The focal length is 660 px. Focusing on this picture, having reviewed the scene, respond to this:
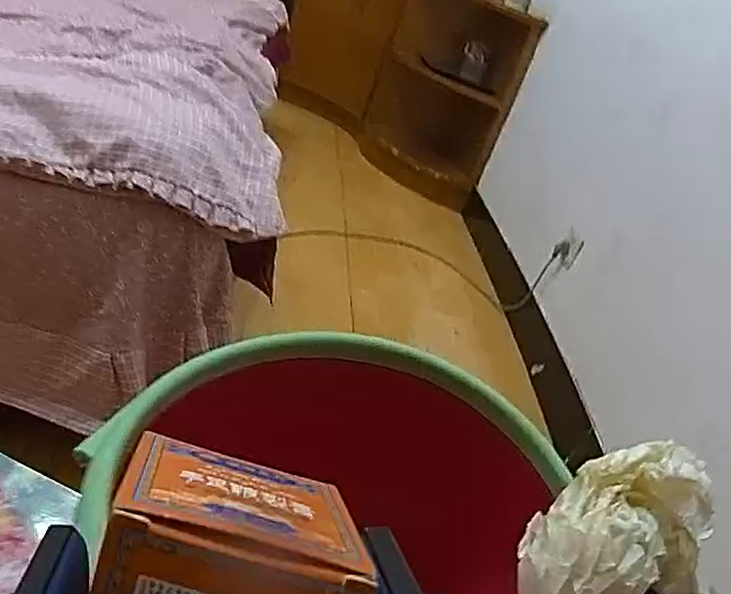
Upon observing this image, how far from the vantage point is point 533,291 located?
5.966ft

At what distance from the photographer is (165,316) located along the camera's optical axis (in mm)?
740

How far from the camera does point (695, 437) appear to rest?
3.508ft

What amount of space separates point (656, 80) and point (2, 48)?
4.612 feet

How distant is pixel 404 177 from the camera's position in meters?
2.521

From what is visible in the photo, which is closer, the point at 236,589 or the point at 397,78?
the point at 236,589

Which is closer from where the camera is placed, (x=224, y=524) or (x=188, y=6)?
(x=224, y=524)

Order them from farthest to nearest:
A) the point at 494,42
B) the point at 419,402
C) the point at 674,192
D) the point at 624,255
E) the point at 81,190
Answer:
the point at 494,42 > the point at 624,255 > the point at 674,192 > the point at 81,190 > the point at 419,402

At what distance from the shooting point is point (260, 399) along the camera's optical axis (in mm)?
327

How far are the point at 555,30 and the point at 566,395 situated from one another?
4.199ft

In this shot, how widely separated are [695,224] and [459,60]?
1480mm

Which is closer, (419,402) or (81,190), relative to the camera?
(419,402)

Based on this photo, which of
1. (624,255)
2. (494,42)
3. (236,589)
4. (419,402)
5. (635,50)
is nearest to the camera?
(236,589)

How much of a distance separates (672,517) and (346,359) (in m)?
0.206

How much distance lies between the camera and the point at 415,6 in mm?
2476

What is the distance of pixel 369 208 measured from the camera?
219.8 centimetres

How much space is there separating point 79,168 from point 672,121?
1.264m

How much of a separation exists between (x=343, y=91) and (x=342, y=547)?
2.897 metres

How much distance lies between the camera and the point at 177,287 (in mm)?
739

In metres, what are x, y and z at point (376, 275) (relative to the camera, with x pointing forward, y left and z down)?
(1.811, -0.032, -0.060)

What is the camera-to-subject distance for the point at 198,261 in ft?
2.447

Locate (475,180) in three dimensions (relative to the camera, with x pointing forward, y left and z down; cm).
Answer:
(245.1, -42.2, -43.8)

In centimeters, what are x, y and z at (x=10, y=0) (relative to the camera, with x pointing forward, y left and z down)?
(114.3, 70.2, -65.2)
